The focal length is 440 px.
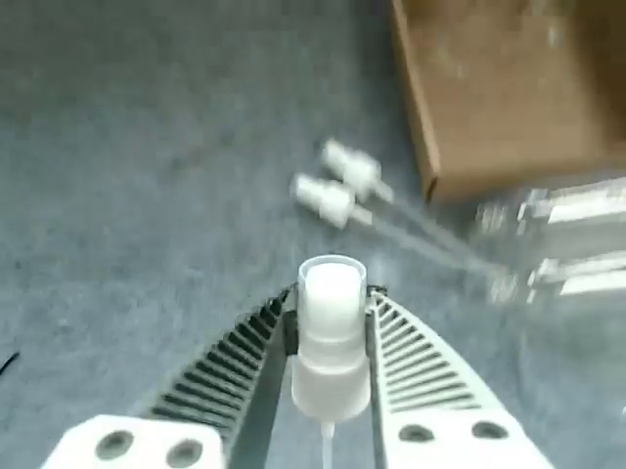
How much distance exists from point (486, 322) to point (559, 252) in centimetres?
6.6

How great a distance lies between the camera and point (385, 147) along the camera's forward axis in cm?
31.1

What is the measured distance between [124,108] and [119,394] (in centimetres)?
20.8

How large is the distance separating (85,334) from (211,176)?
0.137 metres

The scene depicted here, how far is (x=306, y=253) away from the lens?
0.297 m

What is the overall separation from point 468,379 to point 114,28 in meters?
0.383

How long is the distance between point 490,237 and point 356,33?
0.181m

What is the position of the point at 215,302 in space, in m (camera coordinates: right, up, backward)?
(-0.065, -0.045, -0.294)

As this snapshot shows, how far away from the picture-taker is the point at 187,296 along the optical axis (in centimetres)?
29.7

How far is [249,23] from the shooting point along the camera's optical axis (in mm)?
347

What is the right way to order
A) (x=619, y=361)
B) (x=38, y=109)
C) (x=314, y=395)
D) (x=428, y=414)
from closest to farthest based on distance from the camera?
(x=428, y=414) → (x=314, y=395) → (x=619, y=361) → (x=38, y=109)

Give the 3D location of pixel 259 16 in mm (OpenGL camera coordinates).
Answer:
(-41, 172, -347)

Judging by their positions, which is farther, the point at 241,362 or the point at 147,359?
the point at 147,359

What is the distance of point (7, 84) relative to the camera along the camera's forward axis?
0.357 meters

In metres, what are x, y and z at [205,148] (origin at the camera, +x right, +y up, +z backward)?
(-0.079, 0.064, -0.325)

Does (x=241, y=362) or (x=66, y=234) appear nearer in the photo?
(x=241, y=362)

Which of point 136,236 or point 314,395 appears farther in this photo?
point 136,236

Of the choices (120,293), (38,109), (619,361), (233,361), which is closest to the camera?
(233,361)

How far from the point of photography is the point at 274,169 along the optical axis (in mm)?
316

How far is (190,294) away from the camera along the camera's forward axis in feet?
0.976

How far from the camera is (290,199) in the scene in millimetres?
308

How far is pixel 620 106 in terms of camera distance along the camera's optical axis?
300 millimetres

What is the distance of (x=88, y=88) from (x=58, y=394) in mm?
227
